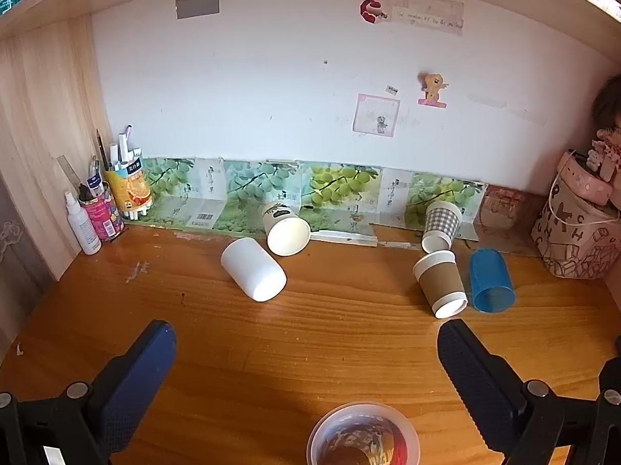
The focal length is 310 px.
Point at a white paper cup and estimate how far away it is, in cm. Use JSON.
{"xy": [256, 272], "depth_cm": 43.2}
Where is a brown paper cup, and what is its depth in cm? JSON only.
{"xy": [437, 272], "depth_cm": 42.5}
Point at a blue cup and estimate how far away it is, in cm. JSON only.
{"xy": [491, 286], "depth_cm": 39.9}
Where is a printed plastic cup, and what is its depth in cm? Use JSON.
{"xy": [363, 447], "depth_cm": 27.9}
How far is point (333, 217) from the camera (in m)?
0.61
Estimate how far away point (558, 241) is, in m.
0.47
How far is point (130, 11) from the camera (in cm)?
40.6
